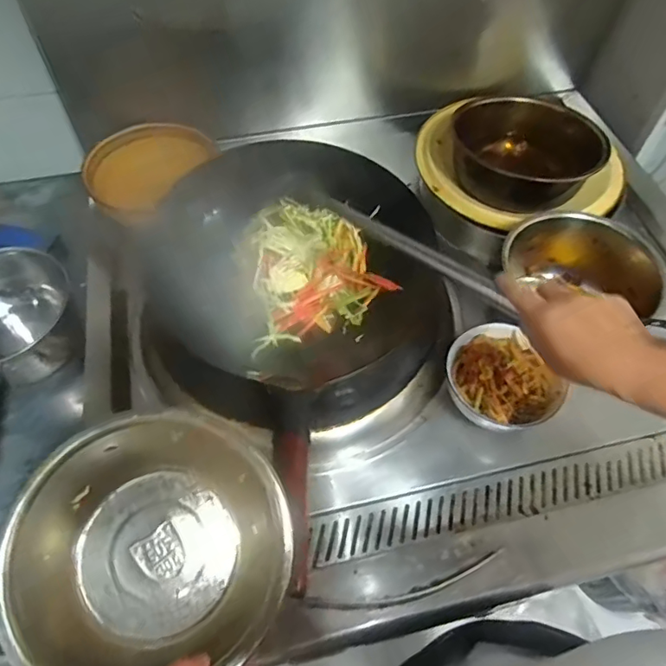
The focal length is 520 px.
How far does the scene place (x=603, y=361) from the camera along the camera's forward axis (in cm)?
38.7

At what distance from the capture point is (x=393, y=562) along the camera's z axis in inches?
20.88

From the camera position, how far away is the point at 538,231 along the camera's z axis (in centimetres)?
72.4

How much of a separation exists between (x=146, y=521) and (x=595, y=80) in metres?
1.019

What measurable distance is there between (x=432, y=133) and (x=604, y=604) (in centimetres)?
107.9

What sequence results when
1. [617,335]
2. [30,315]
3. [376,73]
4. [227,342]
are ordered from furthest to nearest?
[376,73] > [30,315] > [227,342] > [617,335]

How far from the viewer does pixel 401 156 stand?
3.065 ft

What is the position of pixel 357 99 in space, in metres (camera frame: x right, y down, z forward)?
(0.050, -0.480, 1.057)

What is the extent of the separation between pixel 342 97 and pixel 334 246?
0.497m

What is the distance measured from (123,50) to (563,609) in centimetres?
149.9

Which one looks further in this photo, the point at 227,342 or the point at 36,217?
the point at 36,217

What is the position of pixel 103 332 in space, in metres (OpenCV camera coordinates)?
(-0.294, -0.001, 0.660)

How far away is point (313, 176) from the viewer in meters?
0.722

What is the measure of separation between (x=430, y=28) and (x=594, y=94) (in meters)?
0.326

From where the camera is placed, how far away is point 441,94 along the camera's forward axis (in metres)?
1.050

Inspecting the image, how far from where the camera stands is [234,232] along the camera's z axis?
720mm

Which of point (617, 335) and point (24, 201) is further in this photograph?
point (24, 201)

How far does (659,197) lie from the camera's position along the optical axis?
81.7 centimetres

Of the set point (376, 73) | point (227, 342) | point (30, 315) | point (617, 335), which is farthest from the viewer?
point (376, 73)

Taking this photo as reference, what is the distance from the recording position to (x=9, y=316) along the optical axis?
26.41 inches

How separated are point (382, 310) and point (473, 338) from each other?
12.3 centimetres

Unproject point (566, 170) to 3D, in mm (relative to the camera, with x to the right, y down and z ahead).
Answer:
(361, -252, 806)

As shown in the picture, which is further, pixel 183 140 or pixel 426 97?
pixel 426 97
